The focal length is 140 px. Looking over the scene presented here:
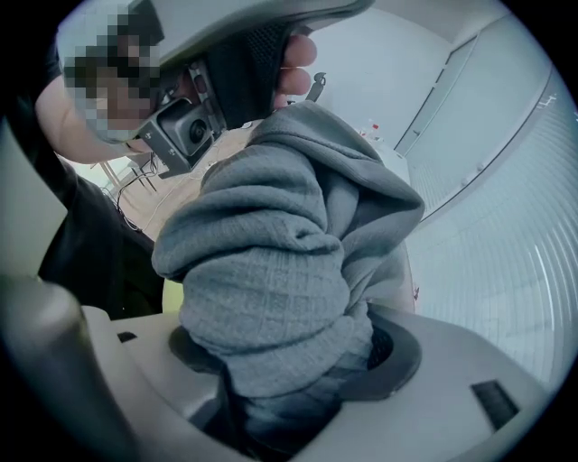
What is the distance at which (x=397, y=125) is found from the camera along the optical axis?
1477 millimetres

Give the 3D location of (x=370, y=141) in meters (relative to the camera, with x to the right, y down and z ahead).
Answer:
(0.497, -0.567, 0.693)

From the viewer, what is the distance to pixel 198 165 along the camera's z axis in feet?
5.135

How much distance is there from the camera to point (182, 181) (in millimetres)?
1417

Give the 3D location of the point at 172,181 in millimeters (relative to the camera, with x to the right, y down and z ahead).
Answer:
(-1553, -653, 1394)

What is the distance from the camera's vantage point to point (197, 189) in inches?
55.39

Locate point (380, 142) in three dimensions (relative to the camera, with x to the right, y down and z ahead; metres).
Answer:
(0.747, -0.750, 0.902)

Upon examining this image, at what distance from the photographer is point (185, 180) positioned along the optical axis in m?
1.429

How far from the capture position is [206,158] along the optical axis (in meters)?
1.640

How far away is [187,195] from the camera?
1348mm

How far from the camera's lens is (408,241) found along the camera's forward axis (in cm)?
58.9

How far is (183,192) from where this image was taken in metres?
1.356

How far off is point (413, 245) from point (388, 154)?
886 mm
